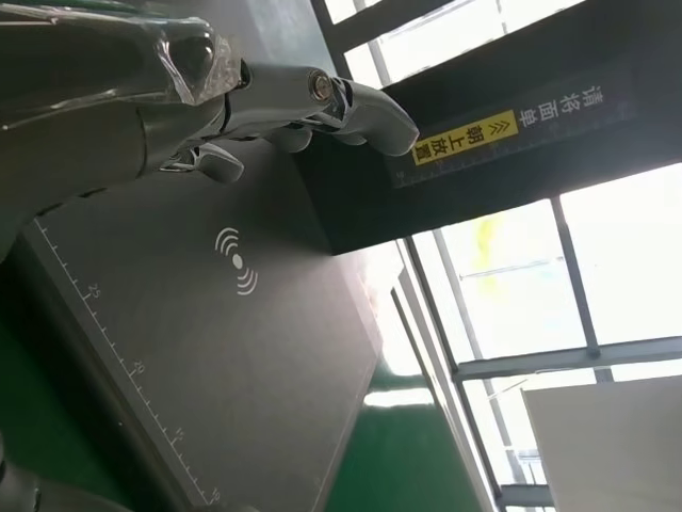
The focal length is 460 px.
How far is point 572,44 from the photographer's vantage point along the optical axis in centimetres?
35.6

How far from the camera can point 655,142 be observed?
0.364 m

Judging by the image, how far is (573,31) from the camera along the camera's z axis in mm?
354

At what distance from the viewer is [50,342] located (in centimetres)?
20.2

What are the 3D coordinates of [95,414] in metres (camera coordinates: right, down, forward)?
(-0.119, 0.077, 0.212)

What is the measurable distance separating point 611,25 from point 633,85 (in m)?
0.046

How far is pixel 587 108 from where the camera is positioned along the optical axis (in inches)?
14.46

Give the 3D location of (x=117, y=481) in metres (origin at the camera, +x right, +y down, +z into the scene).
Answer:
(-0.113, 0.114, 0.221)

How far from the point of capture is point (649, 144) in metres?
0.365

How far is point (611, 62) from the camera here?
35.4cm

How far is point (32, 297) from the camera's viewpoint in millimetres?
196

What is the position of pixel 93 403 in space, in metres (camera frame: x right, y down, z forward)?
(-0.120, 0.071, 0.211)

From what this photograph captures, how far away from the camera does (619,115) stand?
0.363m
